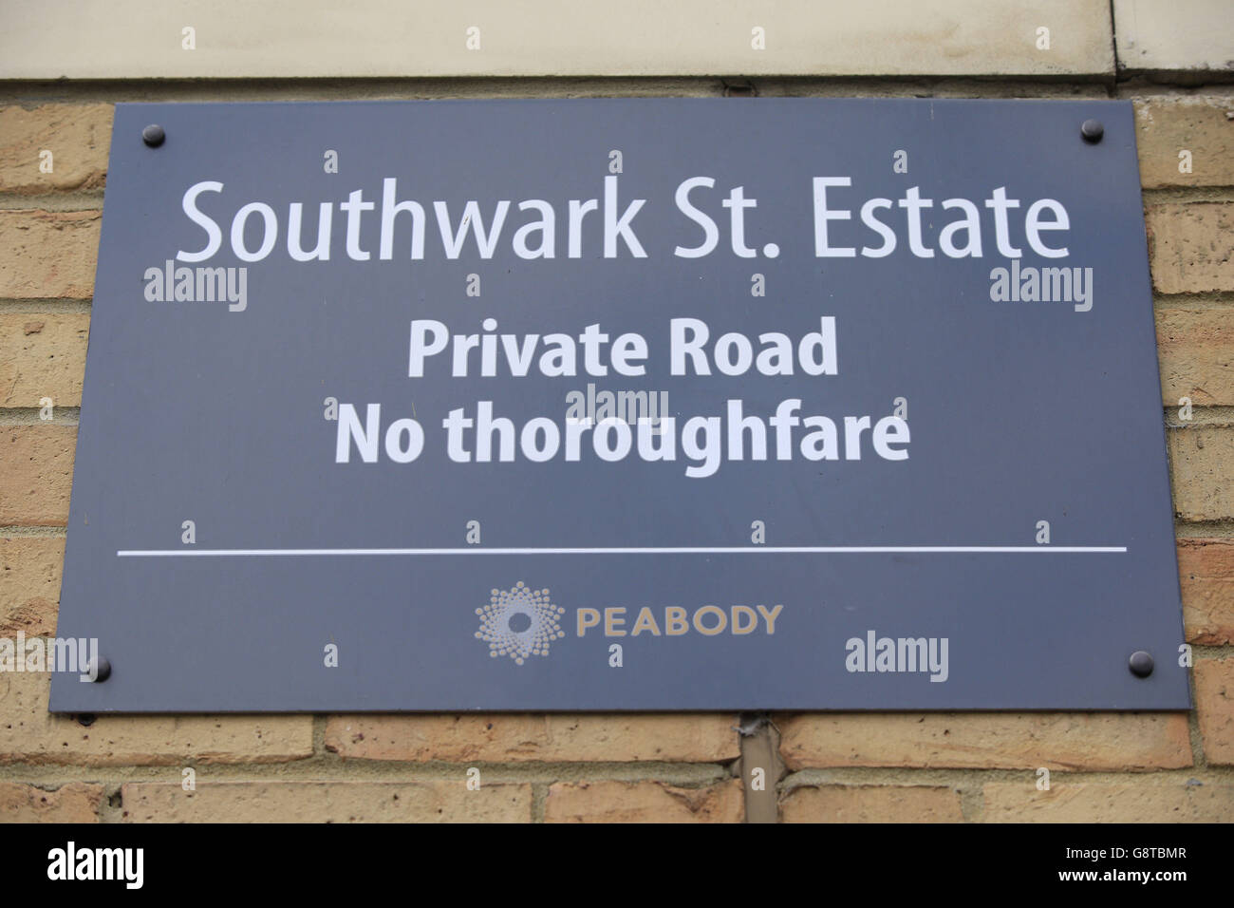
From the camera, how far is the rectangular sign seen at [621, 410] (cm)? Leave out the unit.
76.7

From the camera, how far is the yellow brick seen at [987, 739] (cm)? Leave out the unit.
73.3

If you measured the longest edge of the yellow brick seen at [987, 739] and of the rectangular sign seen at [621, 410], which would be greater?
rectangular sign

